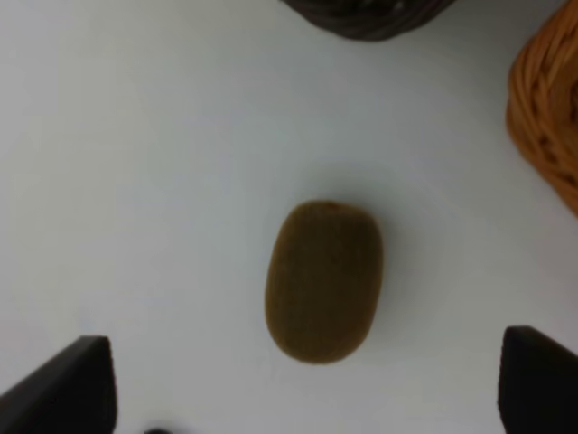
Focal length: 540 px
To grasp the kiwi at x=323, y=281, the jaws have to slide right.
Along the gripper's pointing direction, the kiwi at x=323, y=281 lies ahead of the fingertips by 11.5 centimeters.
